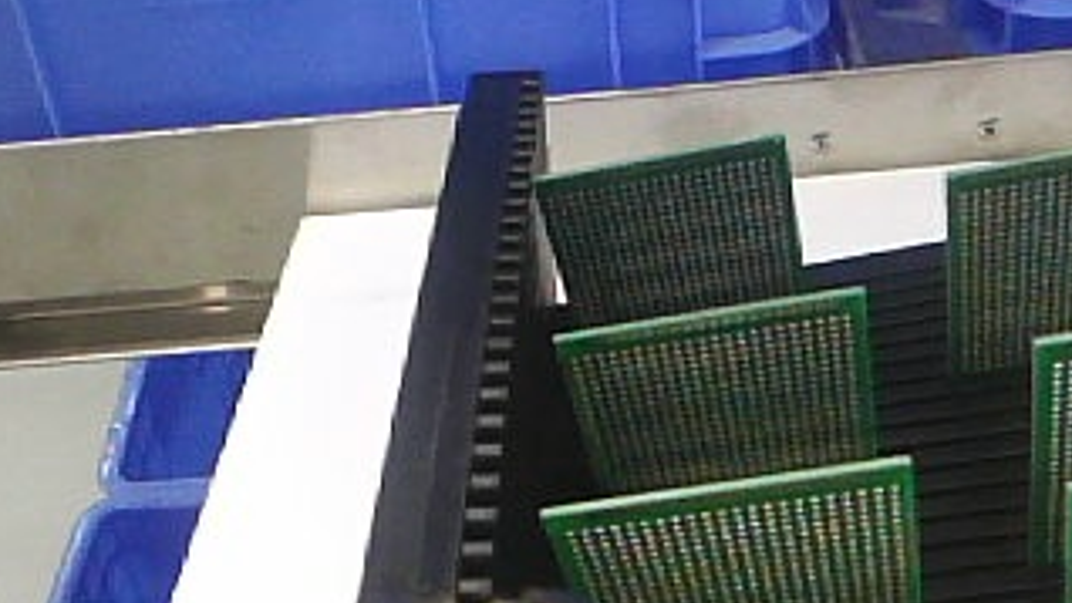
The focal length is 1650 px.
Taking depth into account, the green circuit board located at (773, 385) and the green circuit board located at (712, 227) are seven centimetres apart.
